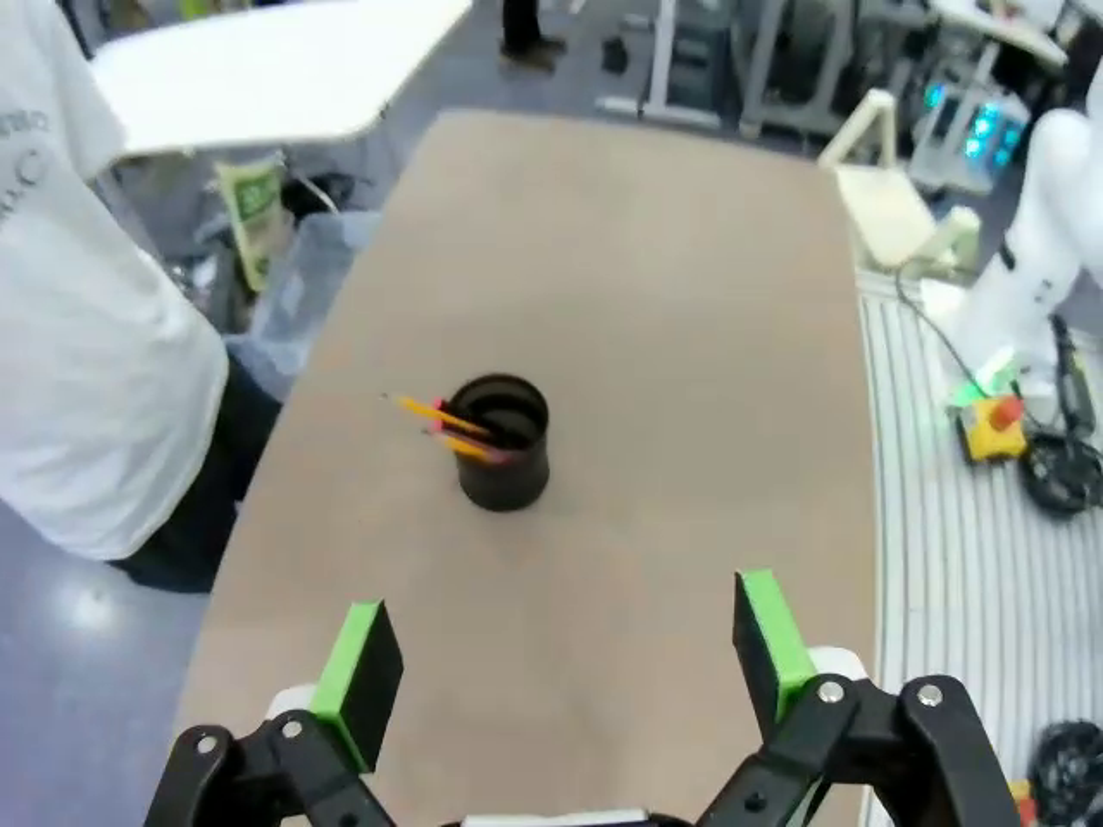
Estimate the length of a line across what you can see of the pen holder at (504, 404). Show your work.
Physical size ≈ 11.8 cm
Edges: (491, 374), (514, 508)
Size in pixels = √((514 − 491)² + (508 − 374)²) = 136 px
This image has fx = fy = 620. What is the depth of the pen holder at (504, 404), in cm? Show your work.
Depth = focal length × physical size ÷ size in pixels = 620 × 11.8 ÷ 136 = 53.8 cm
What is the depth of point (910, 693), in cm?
8.8
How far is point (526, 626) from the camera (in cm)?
50.1
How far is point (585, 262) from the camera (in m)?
0.70
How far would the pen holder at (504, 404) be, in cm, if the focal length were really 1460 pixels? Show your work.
Depth = focal length × physical size ÷ size in pixels = 1460 × 11.8 ÷ 136 = 126.7 cm
